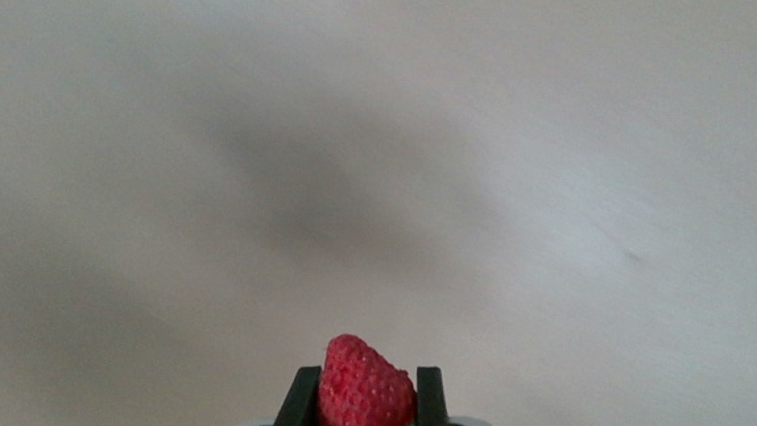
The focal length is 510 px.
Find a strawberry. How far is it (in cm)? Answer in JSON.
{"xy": [365, 396], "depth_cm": 13.4}
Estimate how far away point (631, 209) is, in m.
0.268
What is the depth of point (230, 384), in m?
0.298
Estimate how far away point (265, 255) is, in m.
0.289
